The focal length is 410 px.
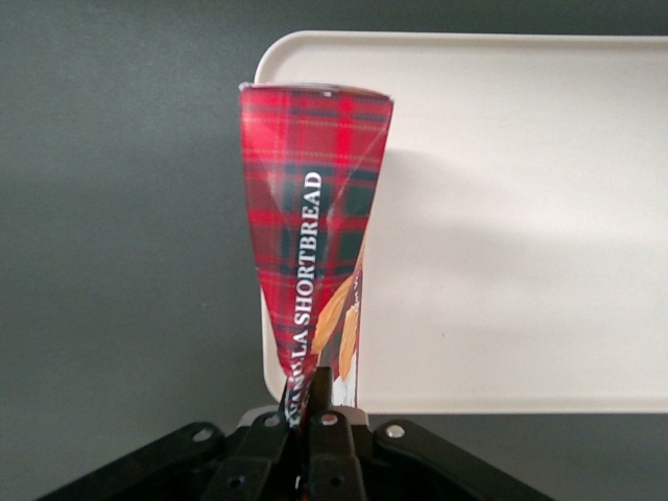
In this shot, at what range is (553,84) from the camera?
0.265 meters

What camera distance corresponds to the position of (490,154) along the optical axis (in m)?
0.275

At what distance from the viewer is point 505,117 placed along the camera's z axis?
269 mm

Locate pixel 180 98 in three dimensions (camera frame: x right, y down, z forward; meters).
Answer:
(-0.103, -0.104, 0.266)

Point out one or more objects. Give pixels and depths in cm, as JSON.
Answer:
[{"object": "cream tray", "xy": [522, 210], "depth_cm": 28.4}, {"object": "red cookie box", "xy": [313, 224], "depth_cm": 10.6}]

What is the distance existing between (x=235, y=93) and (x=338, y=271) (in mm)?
201

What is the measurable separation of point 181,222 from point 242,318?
83 millimetres

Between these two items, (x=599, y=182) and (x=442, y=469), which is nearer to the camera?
(x=442, y=469)

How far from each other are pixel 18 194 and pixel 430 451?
316mm

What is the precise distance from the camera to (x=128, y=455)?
10.1cm

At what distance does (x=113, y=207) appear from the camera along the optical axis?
0.282 meters

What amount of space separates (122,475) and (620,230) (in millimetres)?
328

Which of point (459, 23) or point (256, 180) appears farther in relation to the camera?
point (459, 23)

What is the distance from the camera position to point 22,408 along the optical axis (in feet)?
1.048

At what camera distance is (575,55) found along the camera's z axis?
262 mm

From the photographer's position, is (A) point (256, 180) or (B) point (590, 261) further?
(B) point (590, 261)

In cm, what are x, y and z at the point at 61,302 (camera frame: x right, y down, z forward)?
(-20.5, 3.4, 29.8)

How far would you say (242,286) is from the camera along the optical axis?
11.69 inches
